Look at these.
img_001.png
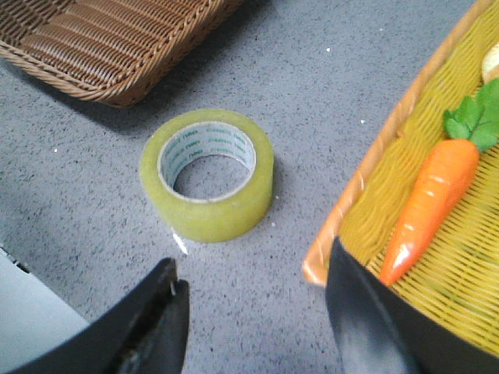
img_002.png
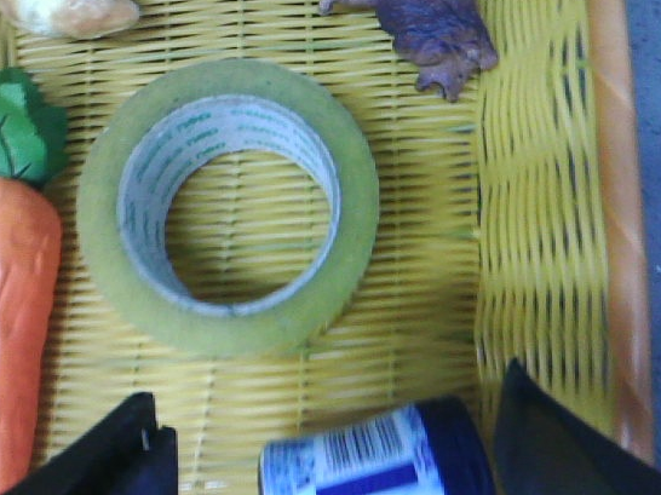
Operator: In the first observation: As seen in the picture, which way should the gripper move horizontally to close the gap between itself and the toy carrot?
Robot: right
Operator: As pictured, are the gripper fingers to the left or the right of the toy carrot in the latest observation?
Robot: right
